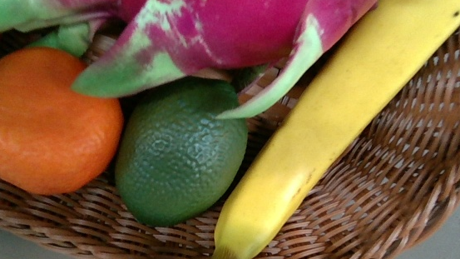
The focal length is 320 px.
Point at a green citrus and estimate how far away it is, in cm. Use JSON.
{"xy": [180, 148], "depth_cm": 14.9}
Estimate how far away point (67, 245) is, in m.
0.18
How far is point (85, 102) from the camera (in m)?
0.14
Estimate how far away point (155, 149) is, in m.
0.15
